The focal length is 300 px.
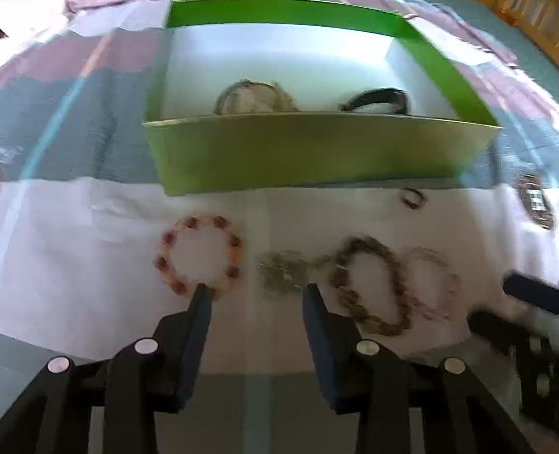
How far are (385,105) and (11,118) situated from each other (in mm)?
410

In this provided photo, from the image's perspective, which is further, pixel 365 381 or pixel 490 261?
pixel 490 261

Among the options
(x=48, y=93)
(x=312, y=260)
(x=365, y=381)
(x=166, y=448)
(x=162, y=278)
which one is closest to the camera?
(x=365, y=381)

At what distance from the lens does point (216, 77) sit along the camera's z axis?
0.274m

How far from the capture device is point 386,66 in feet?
1.101

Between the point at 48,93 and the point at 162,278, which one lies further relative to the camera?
the point at 48,93

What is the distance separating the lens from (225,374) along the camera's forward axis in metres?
0.155

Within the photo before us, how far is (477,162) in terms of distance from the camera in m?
0.271

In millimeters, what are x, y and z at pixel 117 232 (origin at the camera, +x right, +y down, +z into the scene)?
(-111, 5, 184)

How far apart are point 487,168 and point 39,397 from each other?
1.257 feet

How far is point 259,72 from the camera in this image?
287mm

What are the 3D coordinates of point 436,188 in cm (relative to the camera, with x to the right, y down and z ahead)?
(14.4, -3.4, 24.4)

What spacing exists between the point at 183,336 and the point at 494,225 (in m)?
0.284

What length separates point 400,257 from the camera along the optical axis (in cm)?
20.6

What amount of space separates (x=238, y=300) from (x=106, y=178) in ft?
0.454

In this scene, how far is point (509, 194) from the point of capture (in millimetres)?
256

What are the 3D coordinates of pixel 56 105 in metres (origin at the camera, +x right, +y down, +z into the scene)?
(-0.239, -0.131, 0.236)

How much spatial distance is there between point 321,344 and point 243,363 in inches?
3.59

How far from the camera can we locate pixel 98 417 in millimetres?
126

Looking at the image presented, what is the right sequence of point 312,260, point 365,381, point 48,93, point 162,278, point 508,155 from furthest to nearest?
point 508,155, point 48,93, point 312,260, point 162,278, point 365,381

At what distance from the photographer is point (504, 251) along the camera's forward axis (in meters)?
0.222

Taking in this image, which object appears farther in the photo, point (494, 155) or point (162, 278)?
point (494, 155)

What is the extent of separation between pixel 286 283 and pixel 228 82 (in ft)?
0.679
